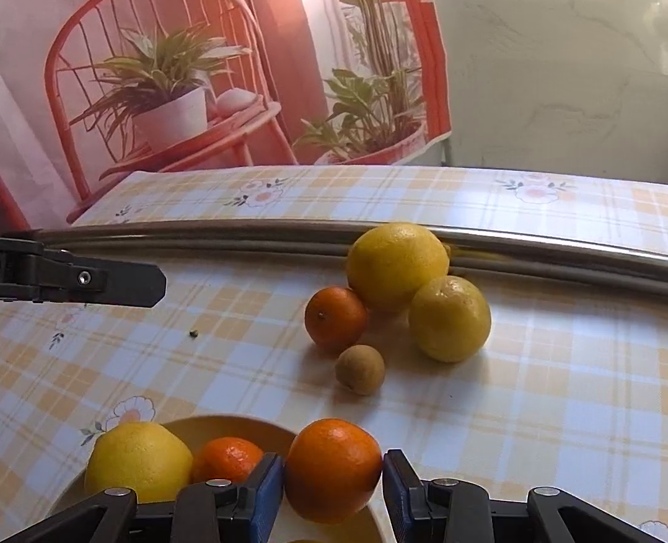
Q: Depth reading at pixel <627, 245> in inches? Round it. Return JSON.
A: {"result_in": 12}
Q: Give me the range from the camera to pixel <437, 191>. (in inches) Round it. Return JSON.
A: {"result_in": 16}
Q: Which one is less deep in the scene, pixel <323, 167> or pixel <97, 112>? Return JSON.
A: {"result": "pixel <323, 167>"}
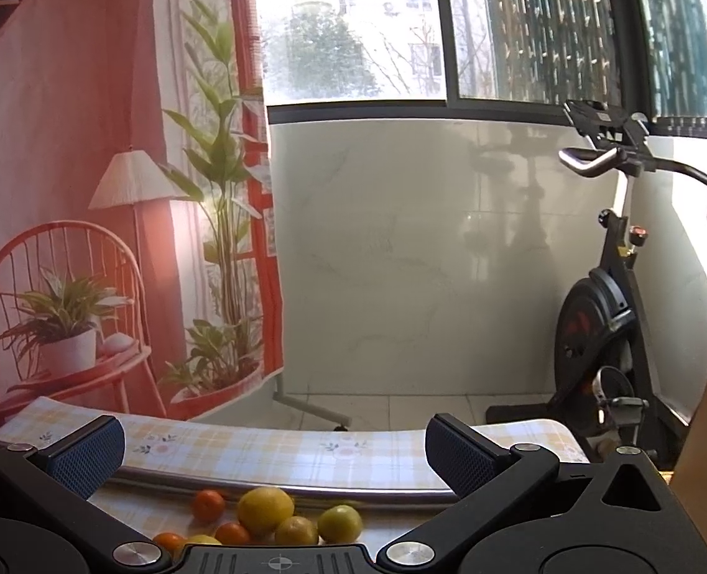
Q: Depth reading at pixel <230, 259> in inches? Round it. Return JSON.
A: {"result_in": 49}
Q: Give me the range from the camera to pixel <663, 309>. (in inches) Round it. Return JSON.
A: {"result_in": 45}
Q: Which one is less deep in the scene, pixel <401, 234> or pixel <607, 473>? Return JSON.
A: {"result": "pixel <607, 473>"}
